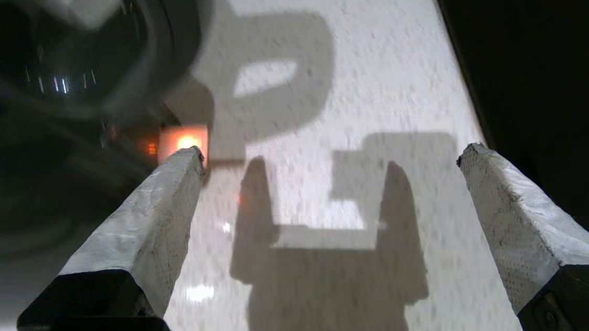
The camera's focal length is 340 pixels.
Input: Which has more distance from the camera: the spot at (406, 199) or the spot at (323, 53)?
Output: spot at (323, 53)
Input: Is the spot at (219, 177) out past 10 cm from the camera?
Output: yes
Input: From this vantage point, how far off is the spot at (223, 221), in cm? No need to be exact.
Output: 18
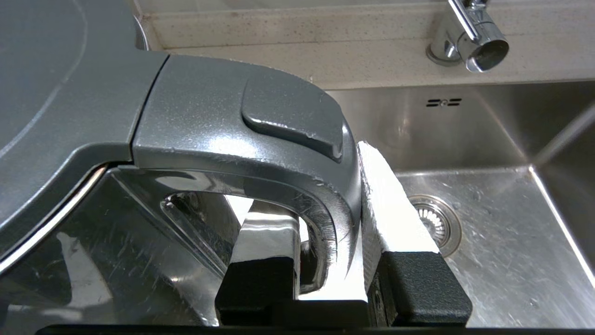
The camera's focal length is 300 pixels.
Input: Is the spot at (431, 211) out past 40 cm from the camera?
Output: yes
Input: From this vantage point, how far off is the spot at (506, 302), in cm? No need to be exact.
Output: 46
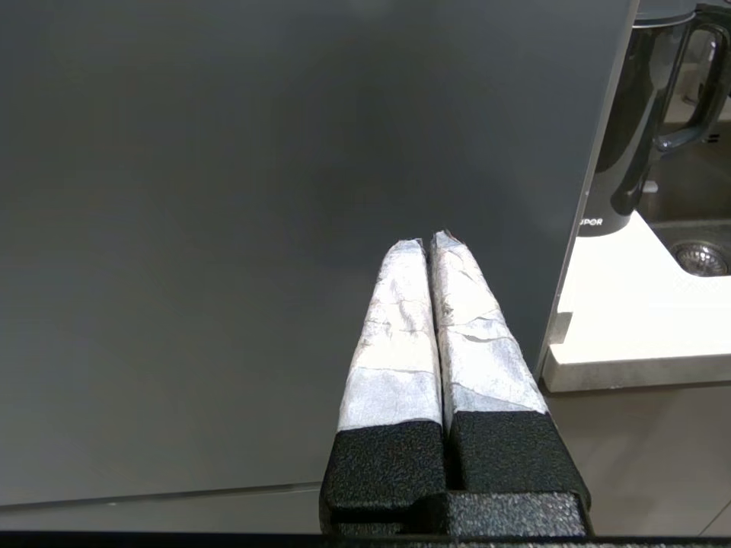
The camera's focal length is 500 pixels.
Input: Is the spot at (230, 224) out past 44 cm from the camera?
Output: no
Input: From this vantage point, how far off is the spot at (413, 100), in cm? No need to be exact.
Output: 20
